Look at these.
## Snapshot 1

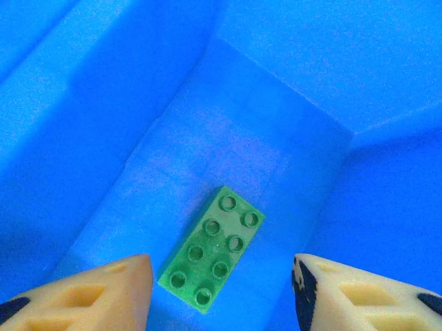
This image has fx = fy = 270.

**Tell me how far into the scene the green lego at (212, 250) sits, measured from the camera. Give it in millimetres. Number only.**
149

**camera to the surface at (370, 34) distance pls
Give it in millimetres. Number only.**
135

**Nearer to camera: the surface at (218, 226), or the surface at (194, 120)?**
surface at (218, 226)

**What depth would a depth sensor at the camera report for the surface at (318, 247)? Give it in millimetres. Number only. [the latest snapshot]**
169

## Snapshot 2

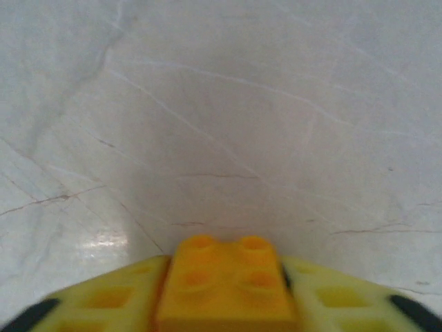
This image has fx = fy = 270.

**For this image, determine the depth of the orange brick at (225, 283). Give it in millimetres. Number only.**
65

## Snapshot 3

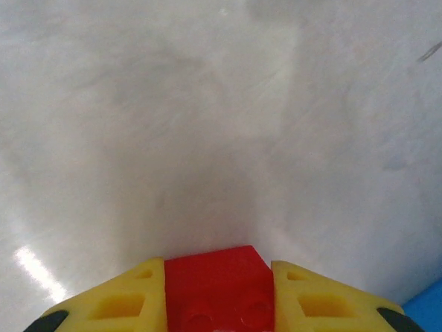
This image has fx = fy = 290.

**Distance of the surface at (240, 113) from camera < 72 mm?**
No

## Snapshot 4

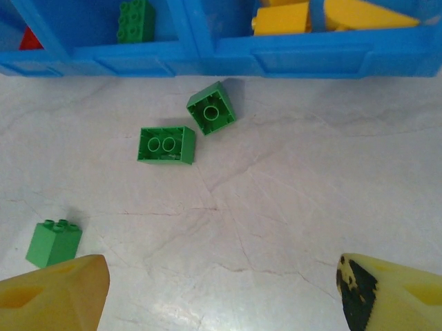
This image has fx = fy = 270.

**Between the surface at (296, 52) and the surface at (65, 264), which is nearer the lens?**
surface at (65, 264)

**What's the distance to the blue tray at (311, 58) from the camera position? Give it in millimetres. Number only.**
177

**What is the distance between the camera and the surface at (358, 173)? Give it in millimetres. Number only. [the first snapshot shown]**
177

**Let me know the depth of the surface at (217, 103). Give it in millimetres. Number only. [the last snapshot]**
230

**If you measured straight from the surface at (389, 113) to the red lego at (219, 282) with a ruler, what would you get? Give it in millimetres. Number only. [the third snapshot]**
84

